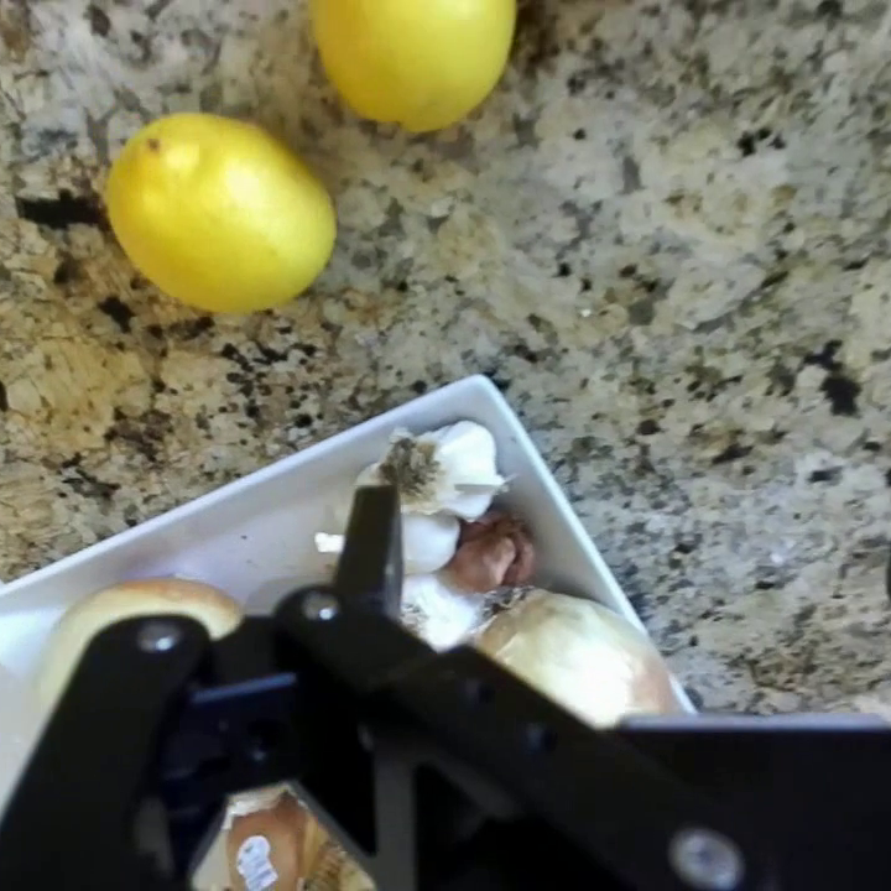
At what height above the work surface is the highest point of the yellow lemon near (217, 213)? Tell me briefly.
The top of the yellow lemon near (217, 213) is 5.9 centimetres above the work surface.
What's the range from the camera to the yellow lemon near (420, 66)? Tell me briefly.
In this image, the depth of the yellow lemon near (420, 66) is roughly 24.5 centimetres.
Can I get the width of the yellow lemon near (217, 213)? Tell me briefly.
The width of the yellow lemon near (217, 213) is 6.7 centimetres.
